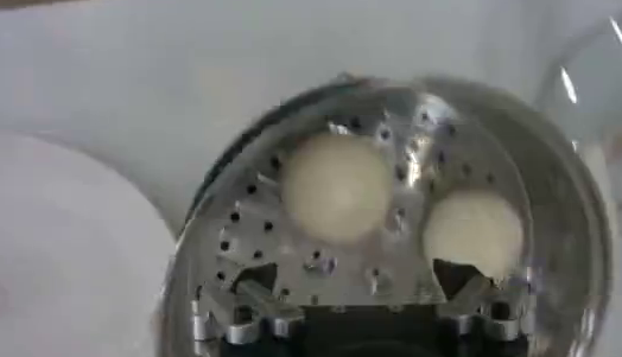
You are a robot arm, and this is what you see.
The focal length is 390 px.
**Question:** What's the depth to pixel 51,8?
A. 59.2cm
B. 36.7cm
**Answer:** B

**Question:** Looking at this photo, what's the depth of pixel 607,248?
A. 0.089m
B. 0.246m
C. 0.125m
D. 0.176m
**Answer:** B

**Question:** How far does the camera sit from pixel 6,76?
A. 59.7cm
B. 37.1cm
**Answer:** B

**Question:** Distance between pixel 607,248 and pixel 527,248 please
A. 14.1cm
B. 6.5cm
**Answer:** B

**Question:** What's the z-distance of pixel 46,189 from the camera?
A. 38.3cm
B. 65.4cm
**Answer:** A

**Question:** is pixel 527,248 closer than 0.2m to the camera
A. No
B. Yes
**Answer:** A

